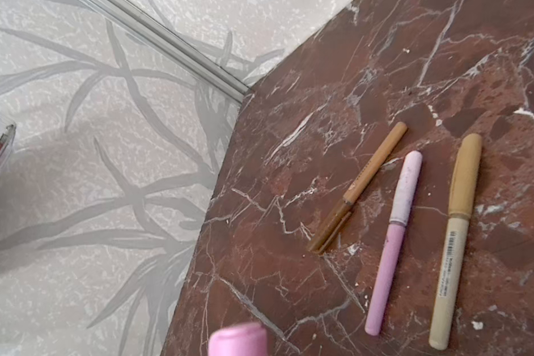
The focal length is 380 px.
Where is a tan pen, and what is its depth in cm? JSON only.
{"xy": [463, 181], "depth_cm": 26.0}
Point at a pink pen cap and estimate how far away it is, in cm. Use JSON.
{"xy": [411, 169], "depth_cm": 30.5}
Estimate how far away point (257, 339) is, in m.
0.089
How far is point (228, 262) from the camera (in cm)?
53.8
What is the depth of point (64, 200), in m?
0.641
